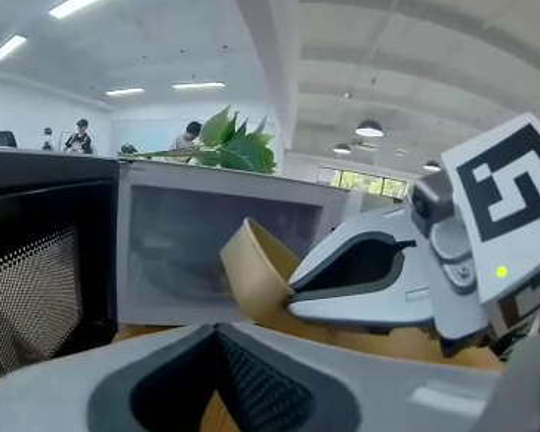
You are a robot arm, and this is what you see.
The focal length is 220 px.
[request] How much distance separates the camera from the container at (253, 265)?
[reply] 0.19 metres.
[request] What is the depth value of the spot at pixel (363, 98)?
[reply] 4.89 metres.
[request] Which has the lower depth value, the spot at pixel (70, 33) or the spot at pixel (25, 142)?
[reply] The spot at pixel (70, 33).
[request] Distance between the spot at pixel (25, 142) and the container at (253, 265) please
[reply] 5.38 metres.
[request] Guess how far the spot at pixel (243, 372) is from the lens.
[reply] 0.08 metres.
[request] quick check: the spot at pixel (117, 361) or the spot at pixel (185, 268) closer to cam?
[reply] The spot at pixel (117, 361).
